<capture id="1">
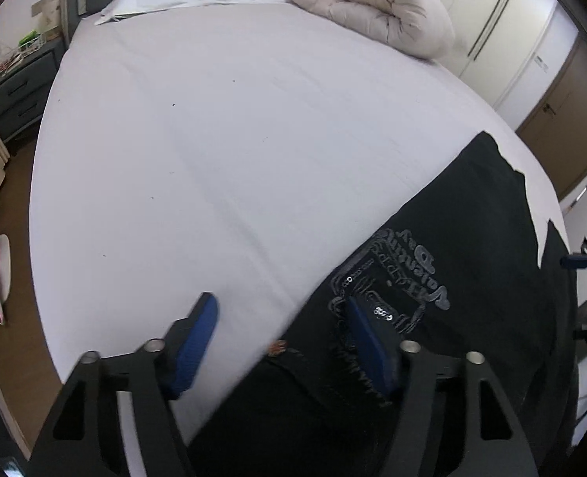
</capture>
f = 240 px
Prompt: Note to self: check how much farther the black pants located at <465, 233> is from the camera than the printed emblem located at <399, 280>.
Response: Around 3.9 centimeters.

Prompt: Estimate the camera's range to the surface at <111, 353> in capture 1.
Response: Around 10.0 centimeters.

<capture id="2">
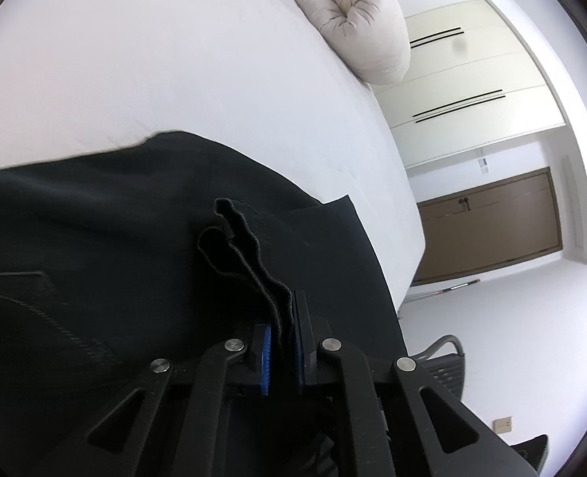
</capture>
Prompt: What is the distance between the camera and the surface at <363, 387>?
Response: Around 5.6 centimeters.

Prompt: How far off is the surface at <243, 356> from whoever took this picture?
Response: Around 7.3 centimeters.

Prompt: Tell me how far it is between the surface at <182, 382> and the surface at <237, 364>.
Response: Around 2.0 centimeters.

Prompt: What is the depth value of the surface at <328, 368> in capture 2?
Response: Around 7.0 centimeters.

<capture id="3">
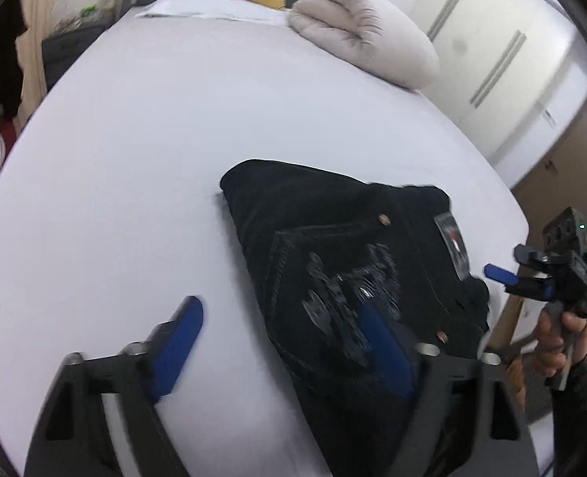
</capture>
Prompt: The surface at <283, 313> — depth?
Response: Around 12.6 centimeters.

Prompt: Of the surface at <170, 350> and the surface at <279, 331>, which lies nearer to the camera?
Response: The surface at <170, 350>.

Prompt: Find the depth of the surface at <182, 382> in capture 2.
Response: Around 5.9 centimeters.

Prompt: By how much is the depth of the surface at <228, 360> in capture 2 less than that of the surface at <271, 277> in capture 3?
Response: 6.4 centimeters.

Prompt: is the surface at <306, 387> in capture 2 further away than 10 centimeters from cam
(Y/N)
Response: N.

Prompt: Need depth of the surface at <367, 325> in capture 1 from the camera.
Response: Around 9.2 centimeters.

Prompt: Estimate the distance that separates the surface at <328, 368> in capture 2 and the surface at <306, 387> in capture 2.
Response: Around 1.2 centimeters.

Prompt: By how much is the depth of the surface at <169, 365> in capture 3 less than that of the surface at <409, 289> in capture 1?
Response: 7.1 centimeters.

